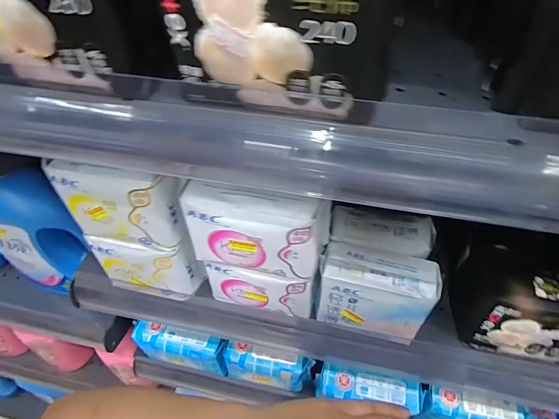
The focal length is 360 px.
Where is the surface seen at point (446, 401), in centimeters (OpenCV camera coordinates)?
(20.9, 24.0, 44.8)

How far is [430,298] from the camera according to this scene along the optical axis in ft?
0.987

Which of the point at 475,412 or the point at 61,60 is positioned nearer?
the point at 61,60

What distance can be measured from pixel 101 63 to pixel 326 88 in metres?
0.124

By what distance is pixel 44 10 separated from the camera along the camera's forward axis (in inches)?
7.03

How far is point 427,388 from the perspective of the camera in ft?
1.513

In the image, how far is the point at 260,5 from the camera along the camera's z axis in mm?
152

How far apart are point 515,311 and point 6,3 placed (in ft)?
1.304

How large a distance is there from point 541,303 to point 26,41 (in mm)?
392

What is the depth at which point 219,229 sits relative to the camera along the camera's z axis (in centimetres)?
27.7

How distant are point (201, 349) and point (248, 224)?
308 millimetres

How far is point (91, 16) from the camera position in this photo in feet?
0.587

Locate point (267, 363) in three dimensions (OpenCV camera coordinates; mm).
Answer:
(-16, 211, 489)

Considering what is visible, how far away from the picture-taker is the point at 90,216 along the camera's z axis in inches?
12.27

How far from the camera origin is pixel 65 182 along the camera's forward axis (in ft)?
0.950

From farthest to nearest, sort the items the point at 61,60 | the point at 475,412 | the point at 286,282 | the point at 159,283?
the point at 475,412 > the point at 159,283 > the point at 286,282 > the point at 61,60

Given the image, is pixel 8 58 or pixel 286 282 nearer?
pixel 8 58

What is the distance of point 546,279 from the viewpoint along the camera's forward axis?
0.295 meters

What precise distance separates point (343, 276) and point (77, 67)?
24.7 centimetres

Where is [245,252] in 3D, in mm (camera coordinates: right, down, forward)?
(-28, 35, 292)

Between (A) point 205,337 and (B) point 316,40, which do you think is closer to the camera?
(B) point 316,40

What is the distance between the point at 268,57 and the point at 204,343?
435 millimetres

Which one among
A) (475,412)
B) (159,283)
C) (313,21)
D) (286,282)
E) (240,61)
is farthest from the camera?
(475,412)
